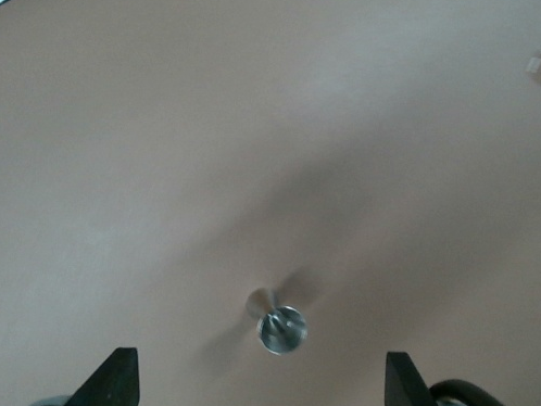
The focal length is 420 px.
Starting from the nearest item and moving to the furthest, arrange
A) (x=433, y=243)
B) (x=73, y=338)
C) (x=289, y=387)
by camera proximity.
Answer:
(x=73, y=338), (x=289, y=387), (x=433, y=243)

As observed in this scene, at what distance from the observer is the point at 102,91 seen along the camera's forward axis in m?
0.501

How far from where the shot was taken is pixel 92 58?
500 mm

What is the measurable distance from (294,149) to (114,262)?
0.259 m

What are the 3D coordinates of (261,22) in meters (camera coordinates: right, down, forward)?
(-0.011, -0.228, 0.536)

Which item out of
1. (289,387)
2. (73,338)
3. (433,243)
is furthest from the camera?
(433,243)

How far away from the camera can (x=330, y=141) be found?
551 mm

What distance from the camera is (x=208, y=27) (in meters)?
0.524

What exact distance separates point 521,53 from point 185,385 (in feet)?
2.165

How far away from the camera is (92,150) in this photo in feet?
1.634

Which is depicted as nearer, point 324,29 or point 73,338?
point 73,338

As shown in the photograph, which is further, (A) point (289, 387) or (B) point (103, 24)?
(A) point (289, 387)

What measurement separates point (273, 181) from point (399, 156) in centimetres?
17.9

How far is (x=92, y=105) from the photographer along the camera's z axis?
19.64 inches

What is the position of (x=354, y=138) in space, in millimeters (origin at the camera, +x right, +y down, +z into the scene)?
(112, -86, 558)

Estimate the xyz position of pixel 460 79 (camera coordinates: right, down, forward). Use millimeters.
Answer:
(269, -175, 589)

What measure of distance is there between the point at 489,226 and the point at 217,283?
1.296 feet

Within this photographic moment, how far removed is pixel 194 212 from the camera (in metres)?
0.518

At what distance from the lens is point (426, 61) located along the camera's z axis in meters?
0.579

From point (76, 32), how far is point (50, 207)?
0.205 metres

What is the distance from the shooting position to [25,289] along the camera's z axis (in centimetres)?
48.3

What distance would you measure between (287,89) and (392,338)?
0.361 m

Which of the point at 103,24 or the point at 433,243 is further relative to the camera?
the point at 433,243
